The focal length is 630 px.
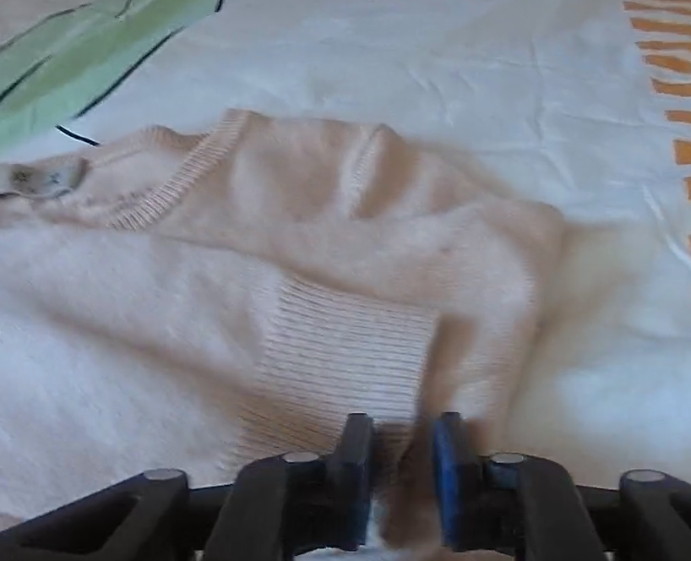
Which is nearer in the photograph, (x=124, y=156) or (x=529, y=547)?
(x=529, y=547)

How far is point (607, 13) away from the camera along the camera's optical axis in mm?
347

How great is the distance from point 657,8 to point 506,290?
0.298 meters

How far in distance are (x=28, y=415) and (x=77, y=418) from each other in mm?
20

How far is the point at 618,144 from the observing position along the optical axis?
0.815 ft

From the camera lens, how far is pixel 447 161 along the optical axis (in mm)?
244

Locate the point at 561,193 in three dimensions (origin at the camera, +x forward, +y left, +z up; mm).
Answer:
(229, -82, 34)

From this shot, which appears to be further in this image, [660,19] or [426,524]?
[660,19]

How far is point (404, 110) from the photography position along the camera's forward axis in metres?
0.276

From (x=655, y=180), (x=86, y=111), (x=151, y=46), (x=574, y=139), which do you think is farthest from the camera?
(x=151, y=46)

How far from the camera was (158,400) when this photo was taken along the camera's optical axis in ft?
0.569

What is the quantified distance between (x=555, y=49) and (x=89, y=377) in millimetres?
278

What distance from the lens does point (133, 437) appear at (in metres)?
0.168

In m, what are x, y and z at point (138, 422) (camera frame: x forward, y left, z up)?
(0.171, 0.060, -0.040)

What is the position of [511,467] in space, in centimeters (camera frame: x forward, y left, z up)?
(9.5, -2.6, -3.0)

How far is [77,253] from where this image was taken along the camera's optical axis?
22.3 centimetres

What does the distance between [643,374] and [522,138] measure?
0.411 ft

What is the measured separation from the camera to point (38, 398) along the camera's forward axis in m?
0.182

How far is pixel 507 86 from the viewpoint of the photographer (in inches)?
11.28

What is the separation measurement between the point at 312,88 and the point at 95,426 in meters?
0.188

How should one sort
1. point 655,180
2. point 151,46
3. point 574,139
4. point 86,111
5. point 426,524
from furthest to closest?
point 151,46
point 86,111
point 574,139
point 655,180
point 426,524

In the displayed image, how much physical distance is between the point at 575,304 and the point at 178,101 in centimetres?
21.6

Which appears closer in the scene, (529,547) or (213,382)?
(529,547)
